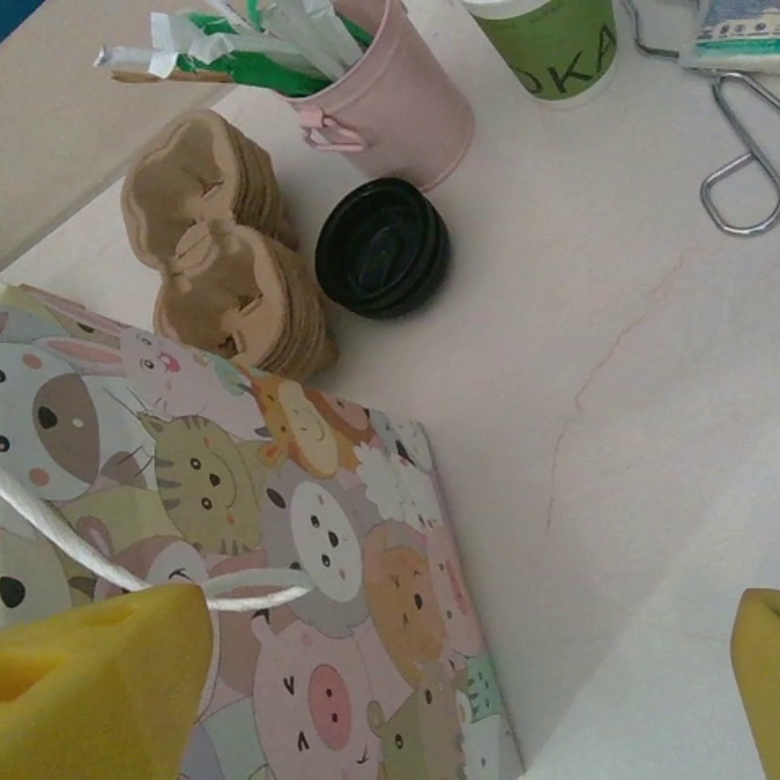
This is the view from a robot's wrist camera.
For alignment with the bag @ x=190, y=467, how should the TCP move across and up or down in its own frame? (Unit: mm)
left by 95 millimeters, then down by 48 millimeters
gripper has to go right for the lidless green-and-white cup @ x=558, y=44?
yes
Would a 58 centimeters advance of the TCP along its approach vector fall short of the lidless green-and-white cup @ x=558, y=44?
no
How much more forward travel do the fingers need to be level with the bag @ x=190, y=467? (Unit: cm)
11.1 centimeters
